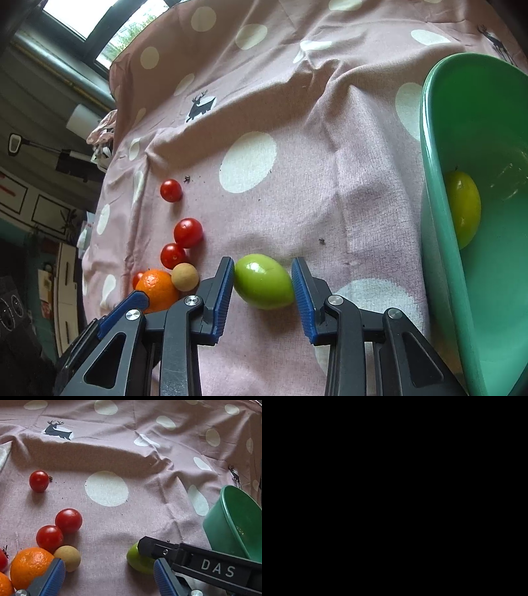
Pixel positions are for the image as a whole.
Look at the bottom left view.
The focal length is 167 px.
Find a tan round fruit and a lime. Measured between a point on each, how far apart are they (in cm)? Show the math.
Tan round fruit: at (68, 558), depth ≈ 14.9 cm
Lime: at (138, 561), depth ≈ 16.4 cm
Gap in the image plane ≈ 6.8 cm
Depth gap = 16.4 − 14.9 = 1.5 cm
Total distance = √(gap in the image plane² + depth gap²) = √(6.8² + 1.5²) = 7.0 cm
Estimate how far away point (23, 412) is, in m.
0.311
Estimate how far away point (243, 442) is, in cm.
44.4
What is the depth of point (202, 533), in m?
0.204
